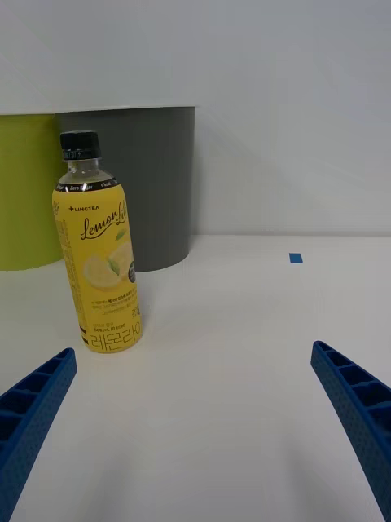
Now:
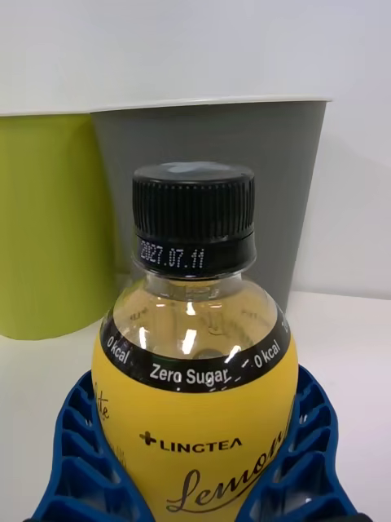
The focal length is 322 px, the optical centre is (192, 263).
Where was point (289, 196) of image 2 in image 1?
[172, 160]
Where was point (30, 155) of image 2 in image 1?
[16, 140]
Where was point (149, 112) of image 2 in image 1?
[88, 113]
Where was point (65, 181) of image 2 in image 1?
[38, 157]
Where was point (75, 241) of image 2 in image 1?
[45, 198]
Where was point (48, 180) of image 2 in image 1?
[27, 156]
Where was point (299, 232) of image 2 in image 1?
[186, 185]
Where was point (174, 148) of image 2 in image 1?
[103, 132]
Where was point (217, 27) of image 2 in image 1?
[133, 59]
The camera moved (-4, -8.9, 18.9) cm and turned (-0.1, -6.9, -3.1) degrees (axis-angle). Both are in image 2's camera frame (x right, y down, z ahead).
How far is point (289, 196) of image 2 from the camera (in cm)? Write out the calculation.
Same point in image 1: (172, 160)
Lens distortion: small
Corrected for the turn = (172, 160) rotated by (0.1, 6.9, 3.1) degrees = (216, 159)
Disparity in x = 216 − 289 = -73 px
Pixels from centre = 216 − 192 = 24 px
Depth = (focal length × move right − pixels from centre × move ahead) ÷ disparity = (322 × (-4) − 24 × 18.9) ÷ (-73) = (-1288 − 453.6) ÷ (-73) = -1741.6 ÷ (-73) = 23.9 cm
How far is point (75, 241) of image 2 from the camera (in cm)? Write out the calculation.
Same point in image 1: (45, 198)
Lens distortion: small
Corrected for the turn = (45, 198) rotated by (0.1, 6.9, 3.1) degrees = (93, 194)
Disparity in y = 194 − 241 = -47 px
Pixels from centre = 194 − 263 = -69 px
Depth = (focal length × move down − pixels from centre × move ahead) ÷ disparity = (322 × (-8.9) − (-69) × 18.9) ÷ (-47) = (-2865.8 − (-1304.1)) ÷ (-47) = -1561.7 ÷ (-47) = 33.2 cm
